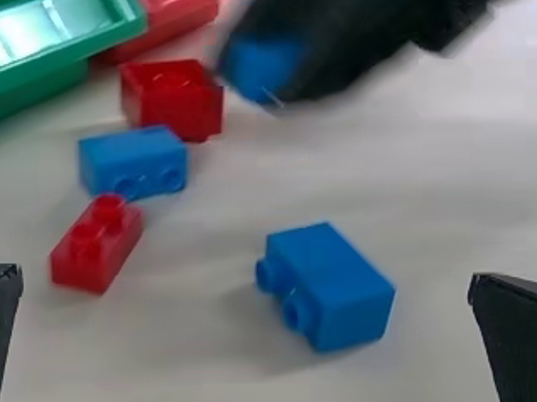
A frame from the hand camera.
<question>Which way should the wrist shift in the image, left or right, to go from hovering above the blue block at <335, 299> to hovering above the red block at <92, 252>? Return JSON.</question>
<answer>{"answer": "left"}</answer>
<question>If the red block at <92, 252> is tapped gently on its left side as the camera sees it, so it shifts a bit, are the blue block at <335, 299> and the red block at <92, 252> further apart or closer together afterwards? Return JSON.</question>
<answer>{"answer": "closer together"}</answer>
